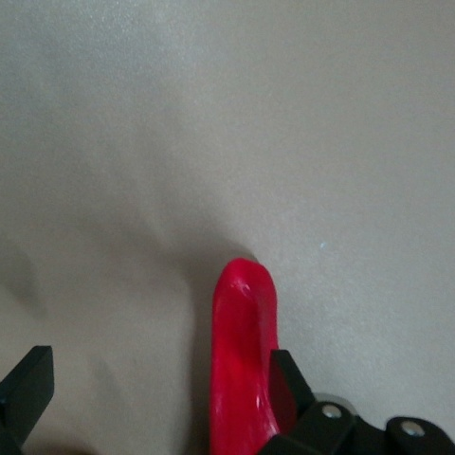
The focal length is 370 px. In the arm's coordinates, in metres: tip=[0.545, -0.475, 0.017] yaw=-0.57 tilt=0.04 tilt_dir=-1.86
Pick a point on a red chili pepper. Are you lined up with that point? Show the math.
Red chili pepper: at (244, 422)
Spot straight below the gripper: (164, 348)
Gap right in the picture: about 0.036 m
Gap up in the picture: about -0.022 m
Picture right, in the arm's axes = (cos(yaw), sin(yaw)) = (cos(-0.57), sin(-0.57)) = (0.842, -0.540)
Picture up, in the arm's axes = (-sin(yaw), cos(yaw)) = (0.540, 0.842)
Move = gap right * picture right + gap up * picture up = 0.036 * (0.842, -0.540) + (-0.022) * (0.540, 0.842) = (0.018, -0.038) m
Target = tip + move = (0.545, -0.475) + (0.018, -0.038) = (0.563, -0.513) m
Distance to move = sqrt(0.018^2 + (-0.038)^2) = 0.042 m
Lined up (within 0.02 m)? 0.042 >= 0.02, so no
